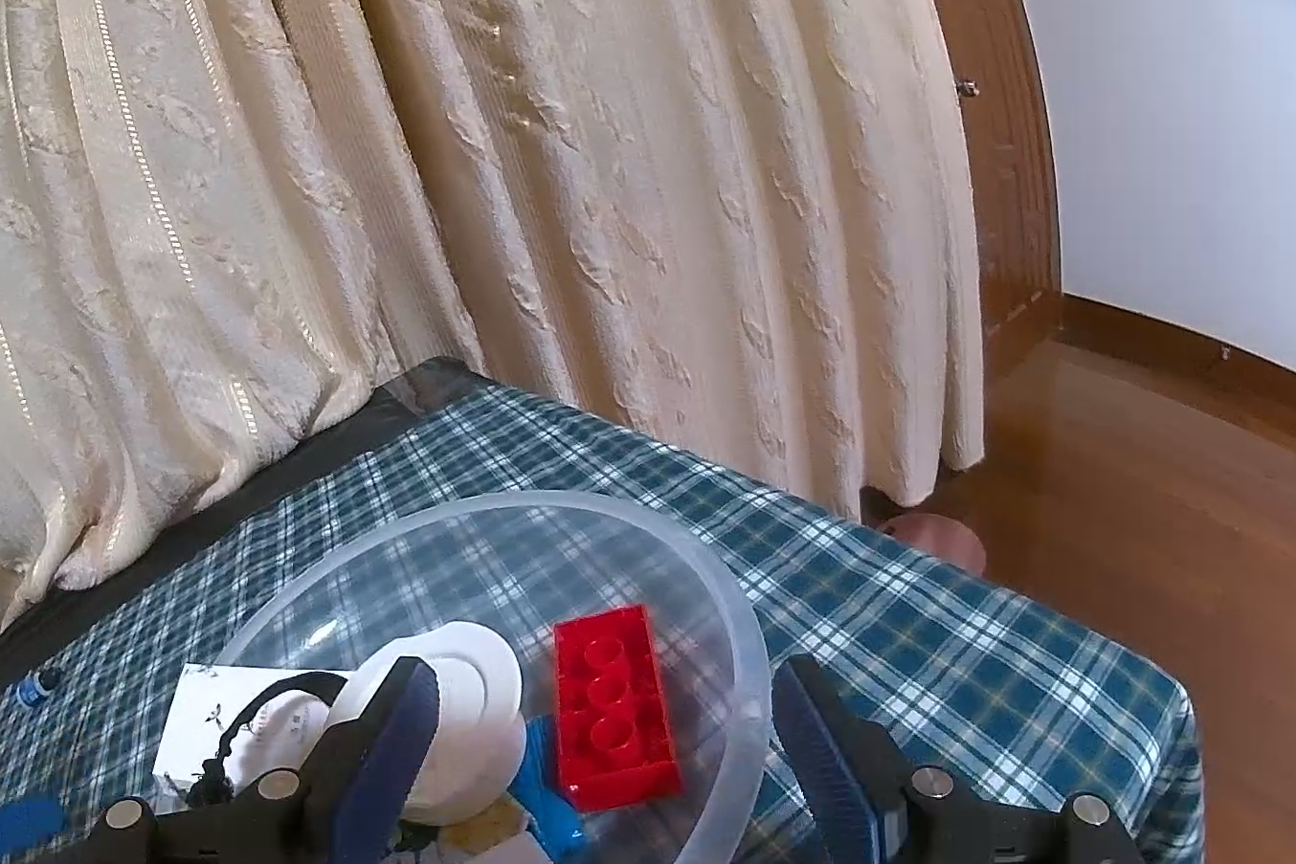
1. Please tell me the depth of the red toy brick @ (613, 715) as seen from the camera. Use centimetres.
15.8 cm
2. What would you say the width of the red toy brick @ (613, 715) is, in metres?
0.031 m
